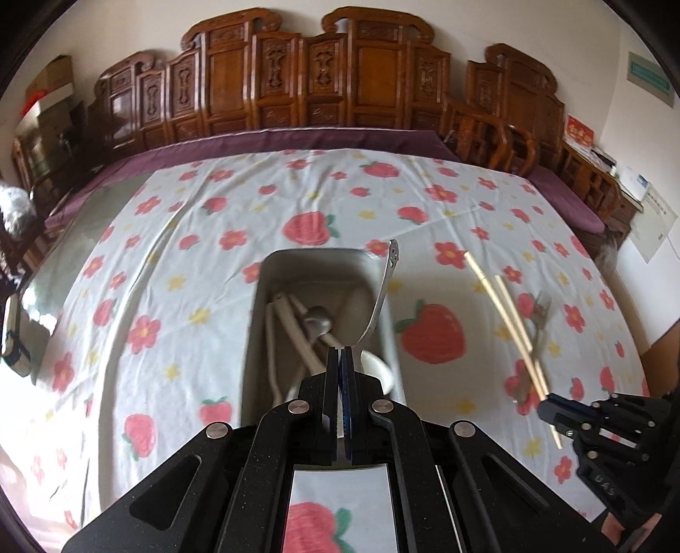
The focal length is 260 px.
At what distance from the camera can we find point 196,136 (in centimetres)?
101.9

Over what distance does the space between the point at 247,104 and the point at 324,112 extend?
372 millimetres

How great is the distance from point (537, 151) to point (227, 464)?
100.0 centimetres

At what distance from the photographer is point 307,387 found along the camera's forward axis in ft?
0.308

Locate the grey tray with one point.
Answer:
(254, 323)

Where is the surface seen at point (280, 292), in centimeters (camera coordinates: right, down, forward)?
(-6.7, 0.3, 29.5)

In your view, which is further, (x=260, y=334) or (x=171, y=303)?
(x=171, y=303)

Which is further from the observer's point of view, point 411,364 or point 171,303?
point 171,303

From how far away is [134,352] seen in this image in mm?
239

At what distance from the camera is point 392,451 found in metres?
0.066

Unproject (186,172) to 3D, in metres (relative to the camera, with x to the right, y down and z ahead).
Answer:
(-0.377, -0.290, 0.518)

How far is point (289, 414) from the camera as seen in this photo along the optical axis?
0.077m

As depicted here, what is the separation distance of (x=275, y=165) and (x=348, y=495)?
1.916 ft

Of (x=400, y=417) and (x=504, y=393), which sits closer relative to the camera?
(x=400, y=417)

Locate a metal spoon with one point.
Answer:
[382,292]

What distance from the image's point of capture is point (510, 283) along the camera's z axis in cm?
33.0

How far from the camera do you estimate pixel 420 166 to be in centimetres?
54.1

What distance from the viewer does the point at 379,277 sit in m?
0.278

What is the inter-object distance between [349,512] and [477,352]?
21.5 centimetres
